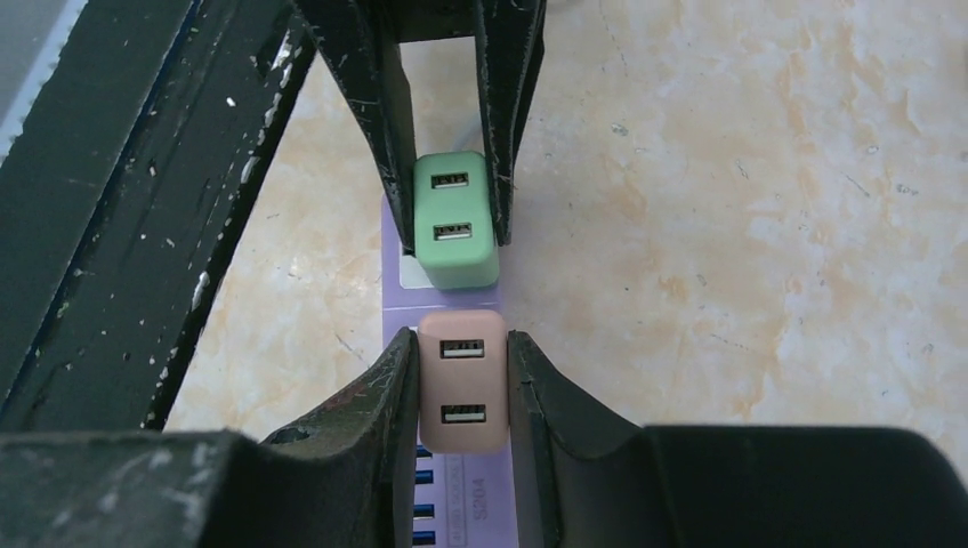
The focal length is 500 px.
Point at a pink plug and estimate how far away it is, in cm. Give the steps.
Pixel: (462, 386)
Endpoints: (461, 311), (464, 453)
Size in pixels = √((464 − 461)² + (453 − 311)²) = 142 px
Physical size ≈ 3.9 cm
Depth = focal length × physical size / size in pixels = 500 × 3.9 / 142 = 13.7 cm
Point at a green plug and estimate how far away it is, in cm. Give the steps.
Pixel: (454, 224)
Endpoints: (449, 154), (459, 288)
Size in pixels = √((459 − 449)² + (288 − 154)²) = 134 px
Physical size ≈ 4.5 cm
Depth = focal length × physical size / size in pixels = 500 × 4.5 / 134 = 16.8 cm
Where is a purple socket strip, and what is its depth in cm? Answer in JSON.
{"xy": [398, 285], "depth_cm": 20.7}
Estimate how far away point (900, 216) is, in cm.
24.1
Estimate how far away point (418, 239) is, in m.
0.159
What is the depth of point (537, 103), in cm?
25.4
